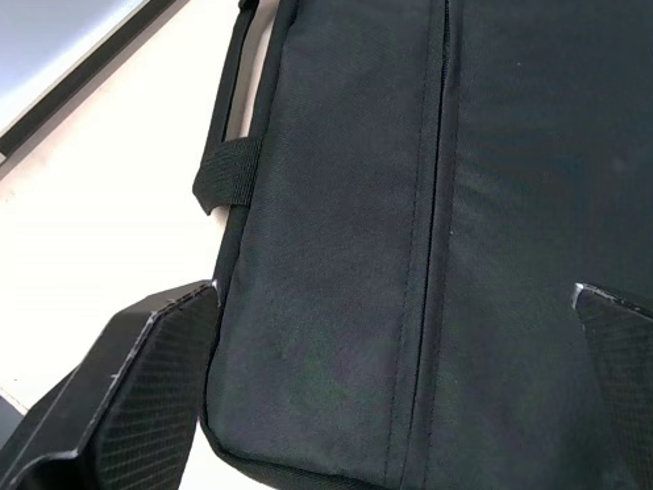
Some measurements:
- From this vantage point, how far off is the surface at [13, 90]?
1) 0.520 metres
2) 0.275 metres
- 2
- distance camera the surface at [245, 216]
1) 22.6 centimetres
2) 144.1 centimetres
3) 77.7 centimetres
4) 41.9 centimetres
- 1
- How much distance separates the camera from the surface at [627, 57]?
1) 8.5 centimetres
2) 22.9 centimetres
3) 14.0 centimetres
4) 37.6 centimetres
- 2
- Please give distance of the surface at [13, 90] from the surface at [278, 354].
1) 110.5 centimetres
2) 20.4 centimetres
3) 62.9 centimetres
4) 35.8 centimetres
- 2
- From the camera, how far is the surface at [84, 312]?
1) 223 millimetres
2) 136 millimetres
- 1
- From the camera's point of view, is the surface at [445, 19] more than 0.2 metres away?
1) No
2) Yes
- 2
